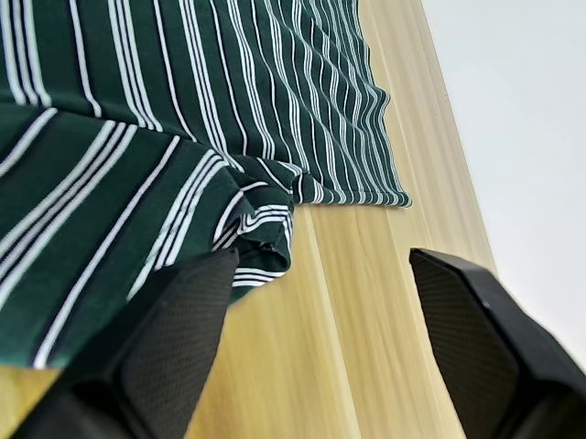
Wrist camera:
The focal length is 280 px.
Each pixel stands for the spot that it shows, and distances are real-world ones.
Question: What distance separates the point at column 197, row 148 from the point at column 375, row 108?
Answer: approx. 299 millimetres

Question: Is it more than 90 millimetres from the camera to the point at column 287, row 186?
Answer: yes

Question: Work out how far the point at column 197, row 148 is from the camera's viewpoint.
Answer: approx. 132 millimetres

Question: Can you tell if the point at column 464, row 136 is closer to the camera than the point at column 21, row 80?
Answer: no

